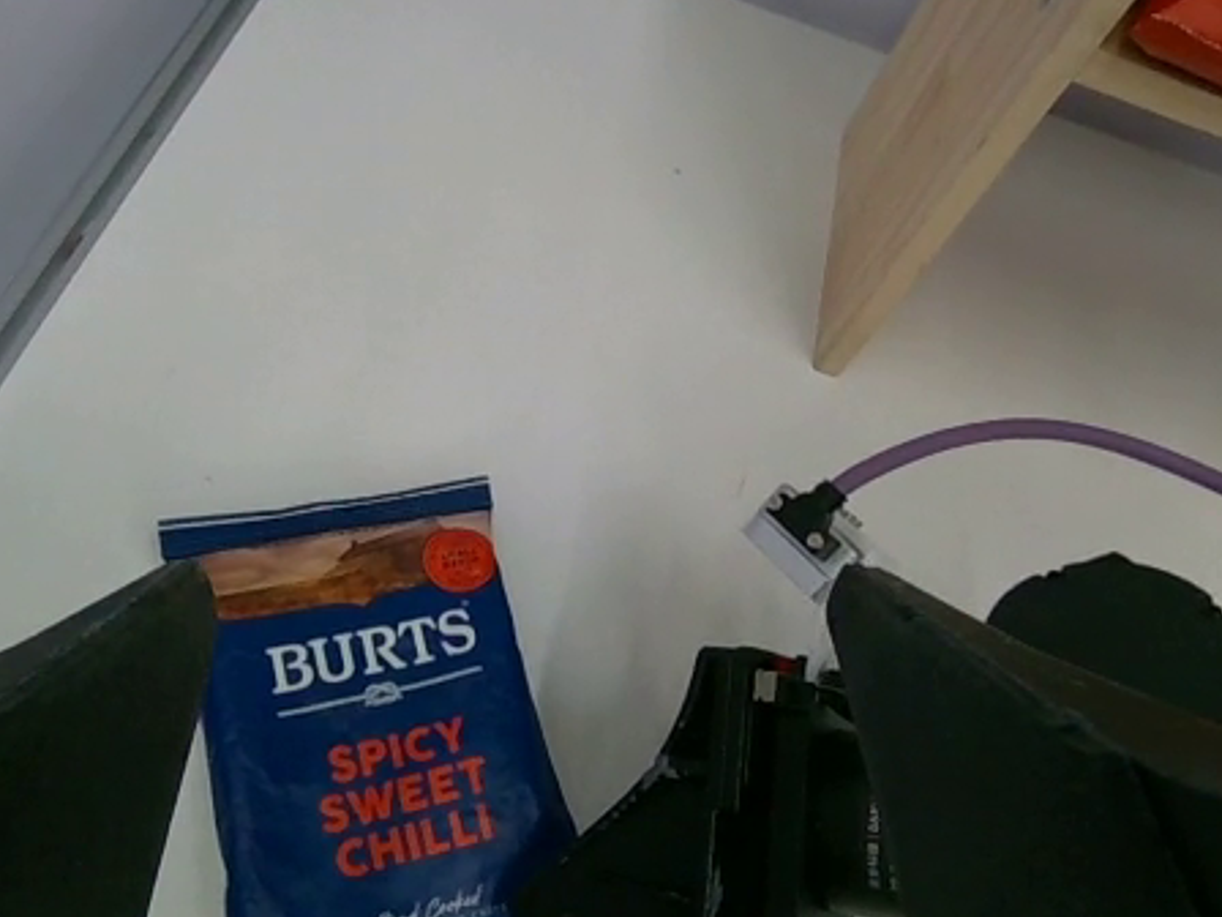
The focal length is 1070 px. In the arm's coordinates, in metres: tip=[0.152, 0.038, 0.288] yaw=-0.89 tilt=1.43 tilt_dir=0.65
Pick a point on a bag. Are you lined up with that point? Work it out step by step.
Bag: pixel (385, 790)
Where the gripper would land, going straight down: (382, 907)
Gap right in the picture ≈ -0.003 m
Gap up in the picture ≈ 0.040 m
Picture right, in the arm's axes = (cos(yaw), sin(yaw)) = (cos(-0.89), sin(-0.89)) = (0.629, -0.777)
Picture up, in the arm's axes = (-sin(yaw), cos(yaw)) = (0.777, 0.629)
Move = gap right × picture right + gap up × picture up = -0.003 × (0.629, -0.777) + 0.040 × (0.777, 0.629) = (0.029, 0.027) m
New position = tip + move = (0.152, 0.038) + (0.029, 0.027) = (0.181, 0.065) m
Distance to move = √(0.029² + 0.027²) = 0.040 m
Lined up (within 0.02 m)? 0.040 ≥ 0.02, so no
